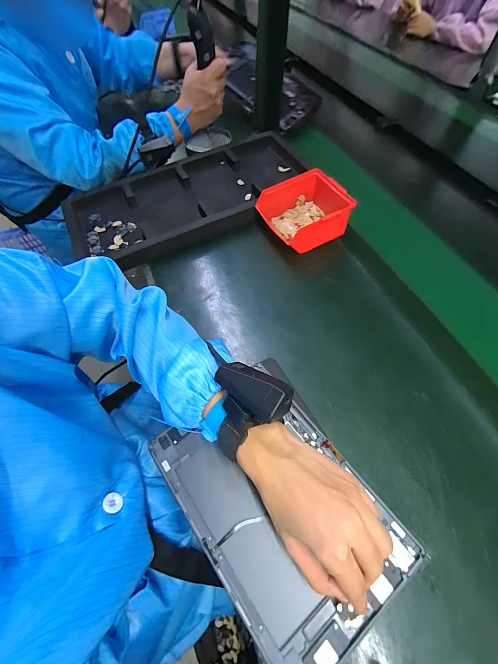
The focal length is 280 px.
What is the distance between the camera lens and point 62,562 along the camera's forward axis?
0.769ft

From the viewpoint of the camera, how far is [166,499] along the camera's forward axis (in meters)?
0.379

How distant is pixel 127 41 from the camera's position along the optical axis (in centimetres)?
74.9

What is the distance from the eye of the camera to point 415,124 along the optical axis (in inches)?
40.69

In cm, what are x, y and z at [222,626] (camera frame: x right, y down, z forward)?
(-6.5, 73.3, 69.6)

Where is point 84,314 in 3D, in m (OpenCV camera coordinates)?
(-0.168, -0.017, 0.286)

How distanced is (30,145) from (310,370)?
62.5cm

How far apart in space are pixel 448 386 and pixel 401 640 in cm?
27.2

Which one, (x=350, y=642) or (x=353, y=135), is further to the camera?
(x=353, y=135)

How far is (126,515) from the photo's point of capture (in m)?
0.288

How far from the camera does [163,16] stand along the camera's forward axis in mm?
1100

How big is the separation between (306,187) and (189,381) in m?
0.433

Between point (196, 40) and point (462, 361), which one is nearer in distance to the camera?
point (462, 361)

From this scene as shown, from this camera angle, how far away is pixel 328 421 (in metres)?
0.360

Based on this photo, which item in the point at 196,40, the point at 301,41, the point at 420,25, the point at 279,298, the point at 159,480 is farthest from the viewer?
the point at 301,41

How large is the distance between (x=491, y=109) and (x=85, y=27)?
1.092 meters

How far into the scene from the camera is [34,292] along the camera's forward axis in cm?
25.1

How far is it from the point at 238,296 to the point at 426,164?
23.96 inches

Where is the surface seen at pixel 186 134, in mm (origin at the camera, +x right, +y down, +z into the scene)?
(-141, -448, 634)

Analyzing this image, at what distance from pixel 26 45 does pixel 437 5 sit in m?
1.361

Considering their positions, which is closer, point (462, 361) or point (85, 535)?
point (85, 535)

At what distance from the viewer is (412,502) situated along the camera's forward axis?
0.311m

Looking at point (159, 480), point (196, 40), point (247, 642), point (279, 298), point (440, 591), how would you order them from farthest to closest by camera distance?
point (247, 642) > point (196, 40) > point (279, 298) > point (159, 480) > point (440, 591)
